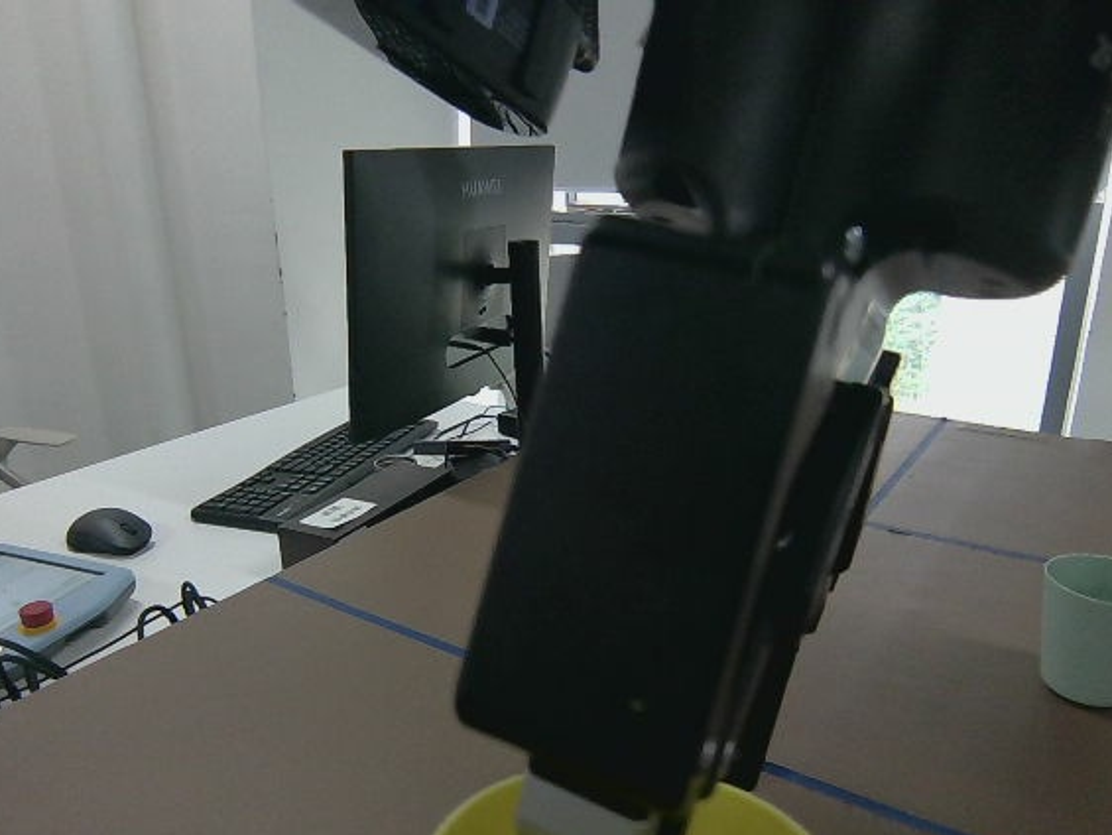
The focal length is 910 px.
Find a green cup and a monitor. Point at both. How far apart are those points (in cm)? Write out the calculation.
Green cup: at (1107, 605), depth ~ 58.3 cm
Monitor: at (432, 215), depth ~ 106.6 cm
Gap across the image ~ 62.8 cm
Depth gap = 106.6 - 58.3 = 48.3 cm
Distance = sqrt(gap across the image**2 + depth gap**2) = sqrt(62.8**2 + 48.3**2) = 79.2 cm
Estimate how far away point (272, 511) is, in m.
1.17
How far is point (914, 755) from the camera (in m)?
0.57
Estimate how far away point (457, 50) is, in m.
0.17
